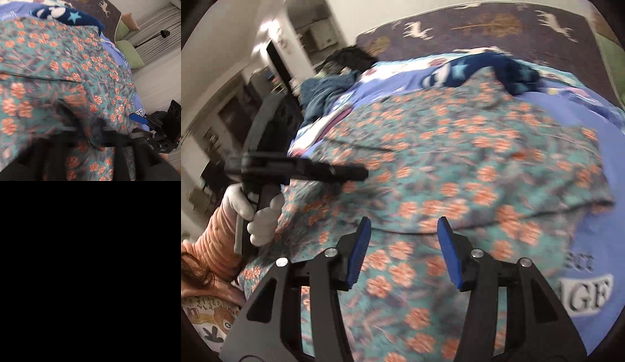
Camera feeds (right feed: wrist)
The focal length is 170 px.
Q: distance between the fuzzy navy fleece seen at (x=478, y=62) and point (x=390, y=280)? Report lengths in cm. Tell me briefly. About 39.9 cm, straight-line.
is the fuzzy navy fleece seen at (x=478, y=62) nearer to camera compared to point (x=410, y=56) yep
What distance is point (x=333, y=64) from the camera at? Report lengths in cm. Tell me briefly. Roughly 106.0 cm from the viewpoint.
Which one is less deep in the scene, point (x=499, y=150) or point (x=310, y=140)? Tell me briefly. Closer: point (x=499, y=150)
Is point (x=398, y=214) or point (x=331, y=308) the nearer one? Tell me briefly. Point (x=331, y=308) is closer.
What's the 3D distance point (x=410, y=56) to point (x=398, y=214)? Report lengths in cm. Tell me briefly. About 110.4 cm apart.
